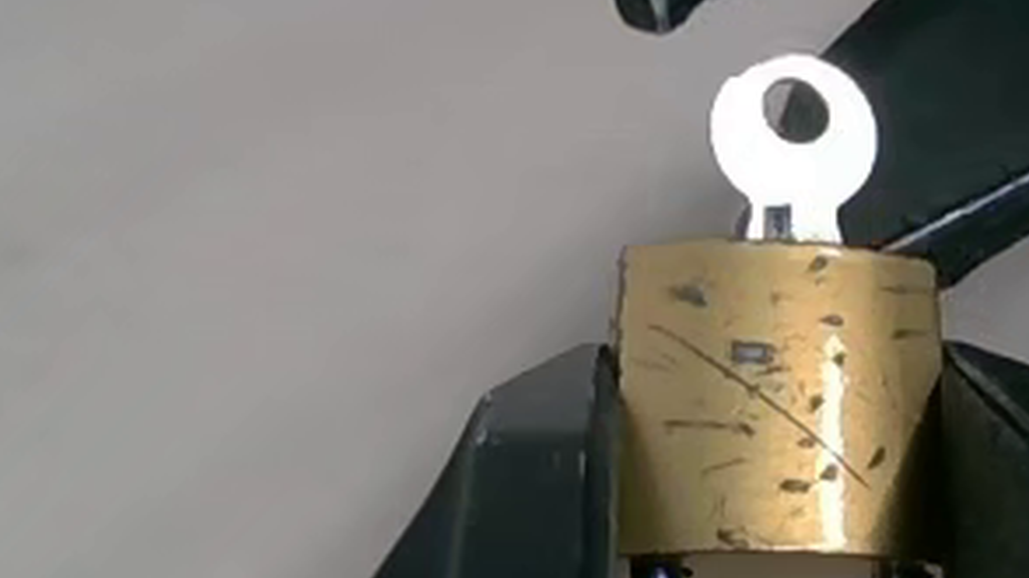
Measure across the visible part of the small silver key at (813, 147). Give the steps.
True size ≈ 1.3 cm
Endpoints: (712, 147), (876, 147)
Size in pixels = 876 − 712 = 164 px
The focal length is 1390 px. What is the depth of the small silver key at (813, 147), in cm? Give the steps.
Depth = focal length × true size ÷ size in pixels = 1390 × 1.3 ÷ 164 = 11.0 cm
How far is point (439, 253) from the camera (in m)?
0.259
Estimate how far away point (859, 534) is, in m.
0.093
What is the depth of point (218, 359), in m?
0.238
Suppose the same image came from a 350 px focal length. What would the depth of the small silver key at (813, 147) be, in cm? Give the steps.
Depth = focal length × true size ÷ size in pixels = 350 × 1.3 ÷ 164 = 2.8 cm
